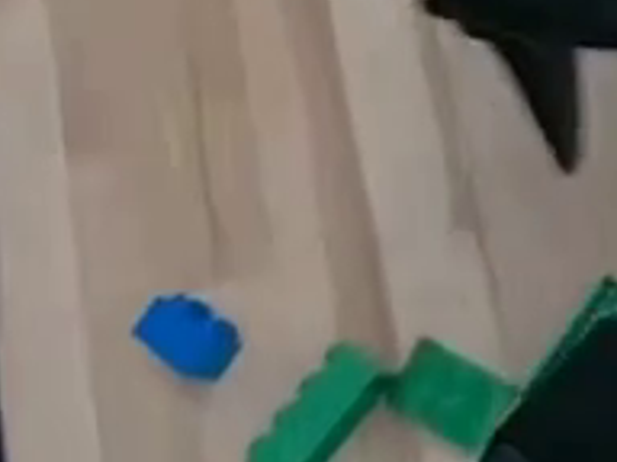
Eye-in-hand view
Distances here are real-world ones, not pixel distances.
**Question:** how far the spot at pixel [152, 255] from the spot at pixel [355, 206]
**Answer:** 9.7 centimeters

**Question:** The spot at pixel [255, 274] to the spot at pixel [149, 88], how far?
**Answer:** 10.9 centimeters

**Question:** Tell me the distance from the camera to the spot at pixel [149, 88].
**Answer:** 52.6 centimeters

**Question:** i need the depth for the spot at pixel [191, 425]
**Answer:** 48.2 centimeters

